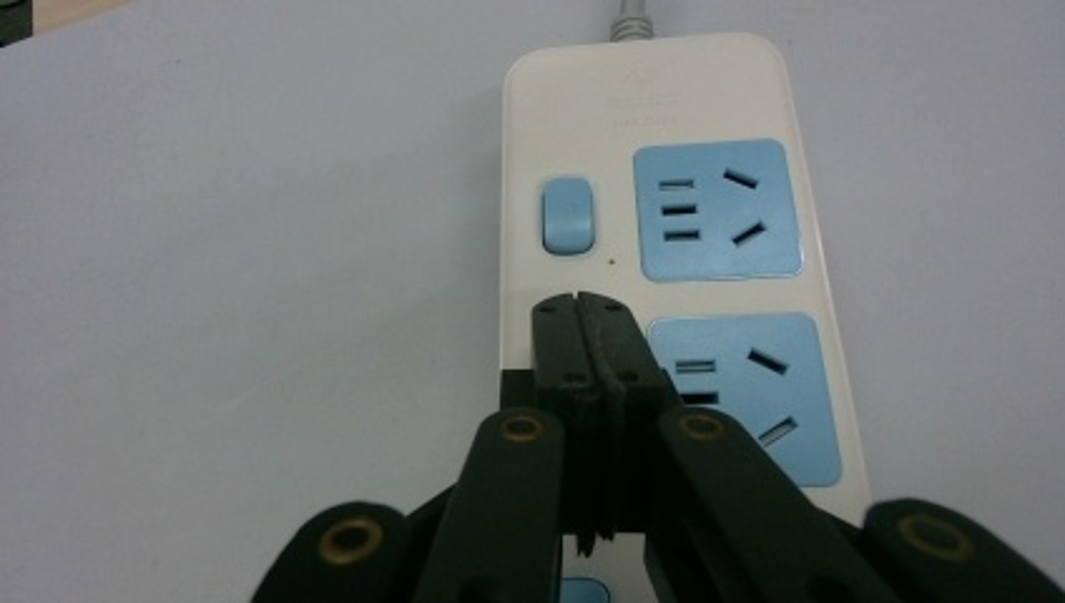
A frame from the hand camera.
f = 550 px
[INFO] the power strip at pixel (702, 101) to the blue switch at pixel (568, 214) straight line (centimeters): 4.4
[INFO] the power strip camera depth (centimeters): 13.1
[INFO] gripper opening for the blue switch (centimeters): 1.1
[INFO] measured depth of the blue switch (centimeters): 12.3
